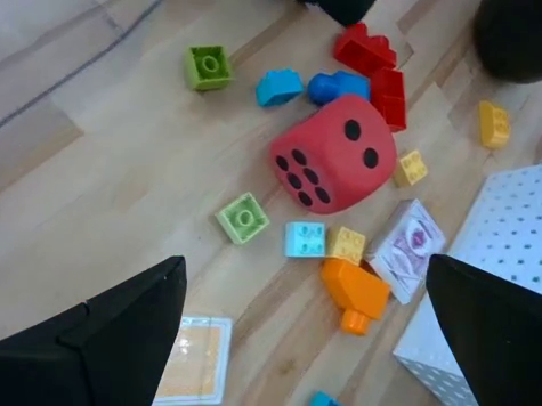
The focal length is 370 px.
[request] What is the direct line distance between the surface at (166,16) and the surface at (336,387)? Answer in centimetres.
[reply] ~37.8 centimetres
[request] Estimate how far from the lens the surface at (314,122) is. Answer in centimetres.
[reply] ~29.2 centimetres
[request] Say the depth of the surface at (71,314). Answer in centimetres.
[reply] ~7.0 centimetres
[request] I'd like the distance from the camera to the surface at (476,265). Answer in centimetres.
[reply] ~39.2 centimetres
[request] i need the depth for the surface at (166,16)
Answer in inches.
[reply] ~12.8 inches
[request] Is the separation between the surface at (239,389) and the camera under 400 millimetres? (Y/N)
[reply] Y
